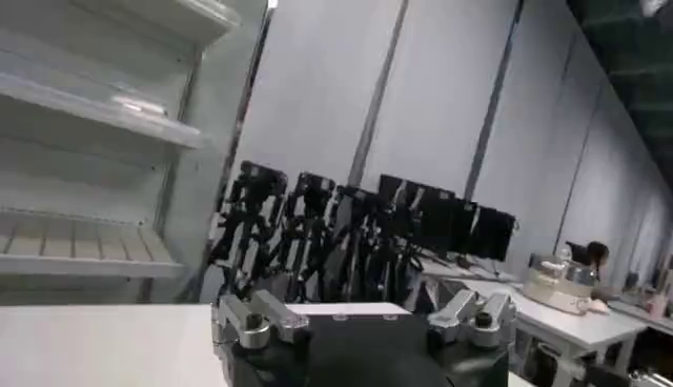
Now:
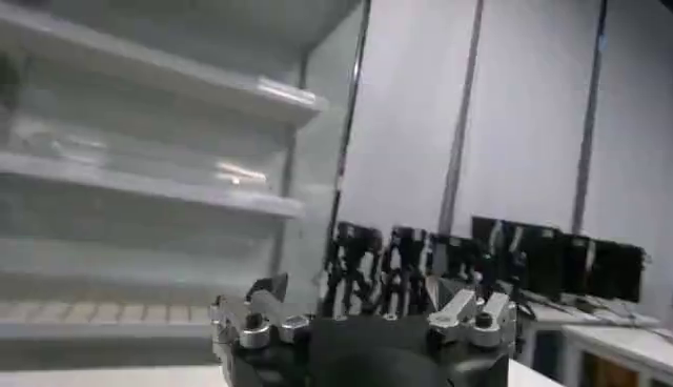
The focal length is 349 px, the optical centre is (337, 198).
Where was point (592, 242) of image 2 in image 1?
[478, 208]
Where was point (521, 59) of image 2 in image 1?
[448, 25]
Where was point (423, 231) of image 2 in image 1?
[331, 182]
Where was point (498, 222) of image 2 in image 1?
[404, 181]
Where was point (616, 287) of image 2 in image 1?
[490, 248]
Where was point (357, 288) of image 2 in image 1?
[255, 232]
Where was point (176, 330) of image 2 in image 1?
[20, 265]
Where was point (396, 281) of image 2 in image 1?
[299, 228]
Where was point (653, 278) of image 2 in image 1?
[516, 242]
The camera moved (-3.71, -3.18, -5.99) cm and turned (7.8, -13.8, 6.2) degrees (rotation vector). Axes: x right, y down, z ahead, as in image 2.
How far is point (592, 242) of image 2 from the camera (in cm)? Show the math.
Match in image 1: (478, 208)
Lens distortion: small
Corrected for the turn = (478, 208) rotated by (-7.8, 13.8, -6.2) degrees = (594, 238)
Shift in y = 238 - 242 = -4 px, too small to triangulate
Estimated depth ≈ 189.2 cm
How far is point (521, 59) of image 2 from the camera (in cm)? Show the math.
Match in image 1: (448, 25)
Lens distortion: small
Corrected for the turn = (448, 25) rotated by (-7.8, 13.8, -6.2) degrees = (521, 51)
Shift in y = 51 - 59 = -8 px, too small to triangulate
Estimated depth ≈ 228.0 cm
